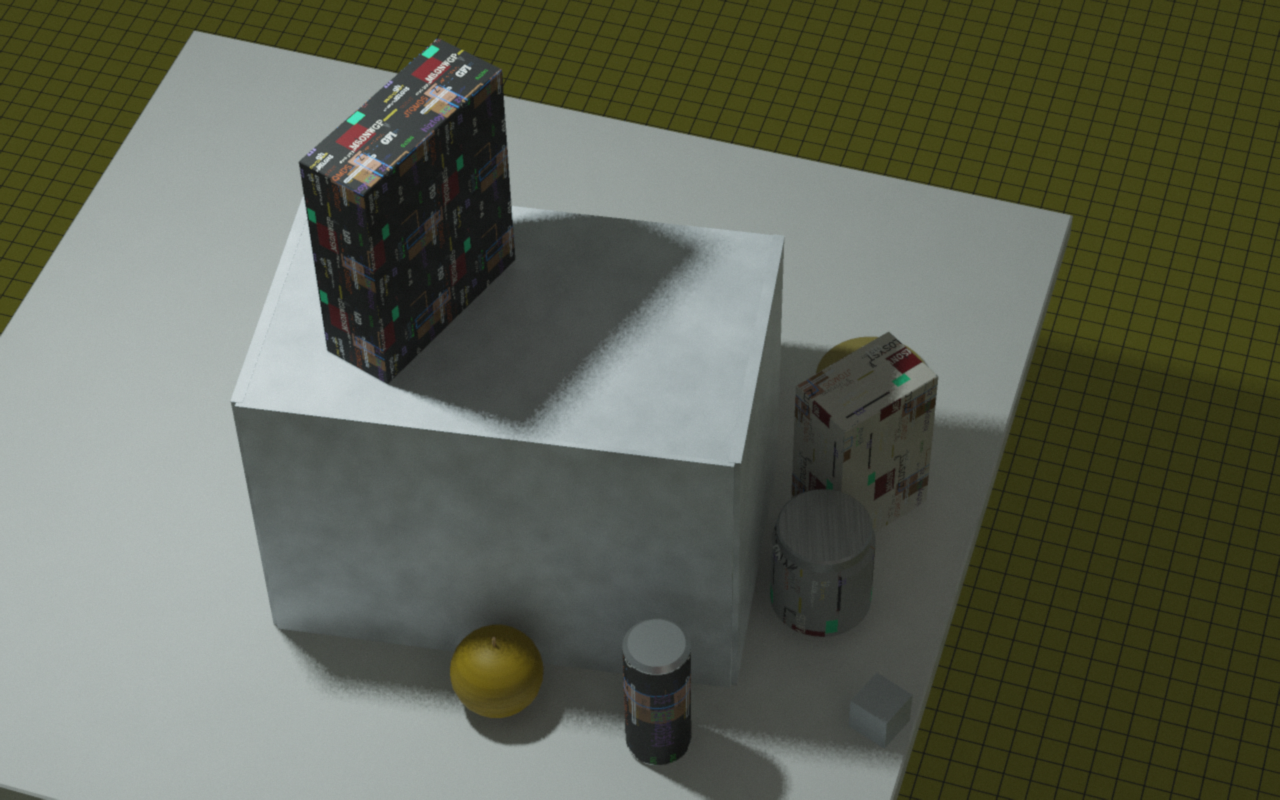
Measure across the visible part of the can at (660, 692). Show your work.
True size ≈ 5.1 cm
Edges: (624, 692), (690, 692)
Size in pixels = 690 - 624 = 66 px
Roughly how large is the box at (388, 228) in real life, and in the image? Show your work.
True size ≈ 19.4 cm
Edges: (319, 296), (504, 116)
Size in pixels = sqrt((504 - 319)^2 + (296 - 116)^2) = 258 px
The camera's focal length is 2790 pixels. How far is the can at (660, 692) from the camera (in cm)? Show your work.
Distance from the camera = focal length * true size / size in pixels = 2790 * 5.1 / 66 = 215.6 cm
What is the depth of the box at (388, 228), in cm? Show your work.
Distance from the camera = focal length * true size / size in pixels = 2790 * 19.4 / 258 = 209.8 cm
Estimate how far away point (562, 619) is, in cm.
225.3
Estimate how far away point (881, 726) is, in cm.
222.5
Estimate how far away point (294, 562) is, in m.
2.257
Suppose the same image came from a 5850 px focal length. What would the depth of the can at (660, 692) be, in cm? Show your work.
Distance from the camera = focal length * true size / size in pixels = 5850 * 5.1 / 66 = 452.0 cm
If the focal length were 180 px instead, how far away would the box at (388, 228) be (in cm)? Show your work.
Distance from the camera = focal length * true size / size in pixels = 180 * 19.4 / 258 = 13.5 cm
